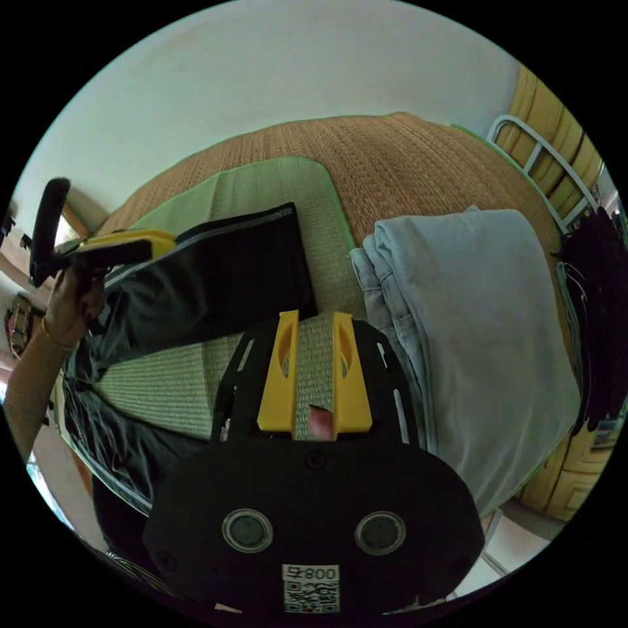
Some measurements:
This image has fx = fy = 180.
extra camera distance the surface at 284,178 compared to the surface at 176,377 (m) = 0.06
the surface at 354,400 vs the surface at 201,291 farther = surface at 201,291
depth at the surface at 251,261 (m) = 0.23
point-to-point distance the surface at 331,168–the surface at 354,400 (m) = 0.36
